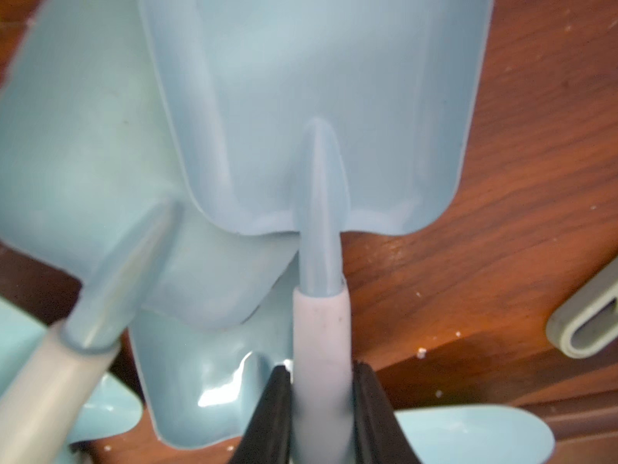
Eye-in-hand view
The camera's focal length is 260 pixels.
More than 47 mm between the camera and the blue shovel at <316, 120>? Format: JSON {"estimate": true}
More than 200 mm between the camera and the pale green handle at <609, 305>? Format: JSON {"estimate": false}
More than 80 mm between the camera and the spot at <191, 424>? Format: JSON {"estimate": true}
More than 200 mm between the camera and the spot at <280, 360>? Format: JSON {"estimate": false}
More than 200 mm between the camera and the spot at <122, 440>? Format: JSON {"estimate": false}
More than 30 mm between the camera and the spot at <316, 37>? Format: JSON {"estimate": true}
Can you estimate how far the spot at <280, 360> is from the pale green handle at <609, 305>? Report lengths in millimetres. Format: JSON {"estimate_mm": 142}
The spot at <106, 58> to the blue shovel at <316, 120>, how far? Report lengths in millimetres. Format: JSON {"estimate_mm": 61}
